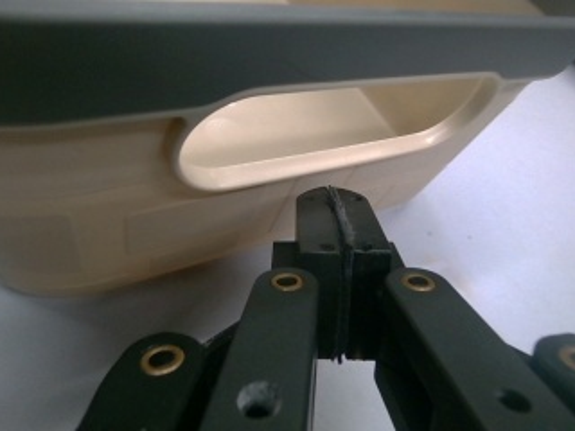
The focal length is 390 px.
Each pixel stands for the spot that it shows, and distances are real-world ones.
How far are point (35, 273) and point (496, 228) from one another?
187 mm

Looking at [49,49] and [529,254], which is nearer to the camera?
[49,49]

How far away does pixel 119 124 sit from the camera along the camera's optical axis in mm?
60

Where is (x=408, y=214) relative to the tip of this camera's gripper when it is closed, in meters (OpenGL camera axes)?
(0.044, 0.007, -0.062)

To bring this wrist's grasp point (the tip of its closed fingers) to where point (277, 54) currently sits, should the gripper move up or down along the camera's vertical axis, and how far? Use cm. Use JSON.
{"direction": "up", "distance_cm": 3.1}

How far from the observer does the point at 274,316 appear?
0.063m

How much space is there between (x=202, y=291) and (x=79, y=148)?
8.0 cm

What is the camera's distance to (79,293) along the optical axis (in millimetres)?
118

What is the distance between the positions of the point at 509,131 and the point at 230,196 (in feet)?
0.721

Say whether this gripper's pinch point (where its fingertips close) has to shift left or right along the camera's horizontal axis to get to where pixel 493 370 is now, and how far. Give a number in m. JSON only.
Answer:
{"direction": "right", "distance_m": 0.018}

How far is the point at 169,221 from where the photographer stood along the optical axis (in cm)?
9.0

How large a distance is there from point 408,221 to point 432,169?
0.028m

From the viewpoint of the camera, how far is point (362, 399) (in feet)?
0.397

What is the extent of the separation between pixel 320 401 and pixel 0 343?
9.4cm

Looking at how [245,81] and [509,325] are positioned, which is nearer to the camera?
[245,81]

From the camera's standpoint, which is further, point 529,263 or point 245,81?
point 529,263

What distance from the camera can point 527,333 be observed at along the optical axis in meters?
0.155

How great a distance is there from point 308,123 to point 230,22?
0.140 meters

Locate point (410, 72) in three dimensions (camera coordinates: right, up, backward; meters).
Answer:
(0.024, 0.028, -0.077)

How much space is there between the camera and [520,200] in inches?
8.06

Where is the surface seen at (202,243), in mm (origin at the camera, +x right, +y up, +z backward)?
(-26, -8, -117)

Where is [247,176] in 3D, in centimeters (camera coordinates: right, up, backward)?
(-0.9, 0.9, -8.6)

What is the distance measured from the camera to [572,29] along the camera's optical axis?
0.284ft

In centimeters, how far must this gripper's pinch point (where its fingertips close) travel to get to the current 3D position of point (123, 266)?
5.9

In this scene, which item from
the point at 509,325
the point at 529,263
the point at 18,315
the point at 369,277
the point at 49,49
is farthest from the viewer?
the point at 529,263

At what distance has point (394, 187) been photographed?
15.0 centimetres

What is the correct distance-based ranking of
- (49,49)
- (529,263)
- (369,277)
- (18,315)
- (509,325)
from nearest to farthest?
(49,49), (369,277), (18,315), (509,325), (529,263)
